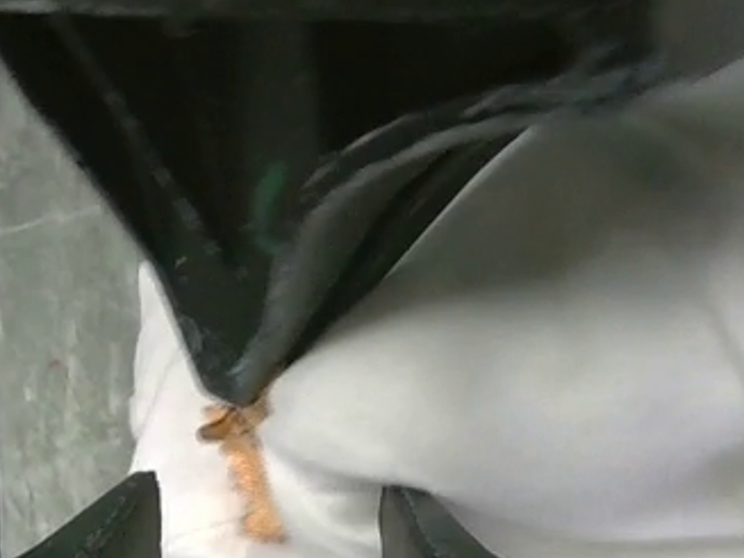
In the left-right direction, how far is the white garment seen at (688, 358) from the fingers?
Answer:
0.053 meters to the right, approximately.
